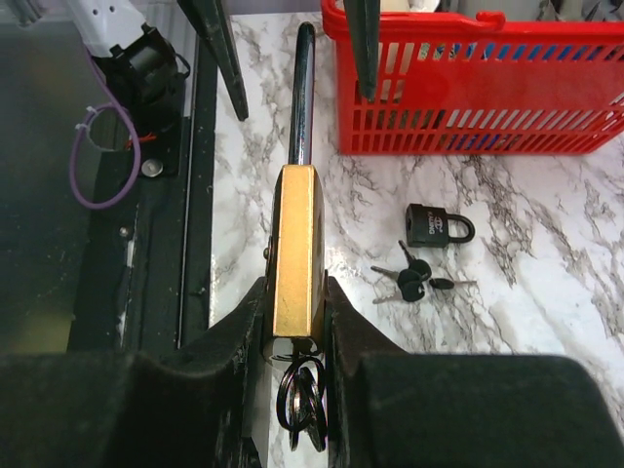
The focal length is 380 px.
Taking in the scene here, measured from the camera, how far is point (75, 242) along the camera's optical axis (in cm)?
49.5

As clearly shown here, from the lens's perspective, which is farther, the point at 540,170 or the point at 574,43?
the point at 540,170

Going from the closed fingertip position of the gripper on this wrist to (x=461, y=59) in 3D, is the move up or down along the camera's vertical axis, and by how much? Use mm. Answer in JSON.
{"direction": "up", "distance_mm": 197}

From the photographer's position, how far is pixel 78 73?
0.63 meters

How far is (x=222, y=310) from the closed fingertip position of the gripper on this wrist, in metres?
0.34

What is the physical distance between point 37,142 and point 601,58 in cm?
72.6

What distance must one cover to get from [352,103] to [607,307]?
1.324 ft

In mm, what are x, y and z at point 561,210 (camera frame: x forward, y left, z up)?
(531, -345, 36)

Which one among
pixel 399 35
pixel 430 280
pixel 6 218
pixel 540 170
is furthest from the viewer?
pixel 540 170

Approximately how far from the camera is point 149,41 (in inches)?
17.81

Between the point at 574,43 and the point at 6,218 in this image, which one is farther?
the point at 6,218

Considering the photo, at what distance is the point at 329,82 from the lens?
62.6 centimetres

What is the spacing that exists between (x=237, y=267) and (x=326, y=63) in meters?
0.39

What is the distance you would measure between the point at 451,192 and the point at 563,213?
6.13 inches

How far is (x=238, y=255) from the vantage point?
49.2 centimetres

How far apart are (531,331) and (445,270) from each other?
0.12m

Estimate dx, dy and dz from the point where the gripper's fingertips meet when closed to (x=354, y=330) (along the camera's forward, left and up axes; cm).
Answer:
(-5.6, -1.6, -0.3)

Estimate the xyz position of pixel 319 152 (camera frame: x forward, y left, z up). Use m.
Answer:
(0.566, -0.007, 0.123)

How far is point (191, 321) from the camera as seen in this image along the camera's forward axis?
0.46 metres

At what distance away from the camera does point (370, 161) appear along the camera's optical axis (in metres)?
0.56

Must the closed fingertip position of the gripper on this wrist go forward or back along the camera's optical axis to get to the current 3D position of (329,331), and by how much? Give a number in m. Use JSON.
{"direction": "back", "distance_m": 0.043}

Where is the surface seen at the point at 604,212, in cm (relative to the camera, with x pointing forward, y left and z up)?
(53.1, -40.6, 3.4)

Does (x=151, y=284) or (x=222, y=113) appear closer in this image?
(x=151, y=284)

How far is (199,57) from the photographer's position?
2.133ft

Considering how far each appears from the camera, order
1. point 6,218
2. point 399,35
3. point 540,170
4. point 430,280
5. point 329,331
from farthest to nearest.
point 540,170 > point 6,218 > point 430,280 > point 399,35 > point 329,331

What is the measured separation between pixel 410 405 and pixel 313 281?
5.6cm

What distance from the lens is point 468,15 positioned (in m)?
0.48
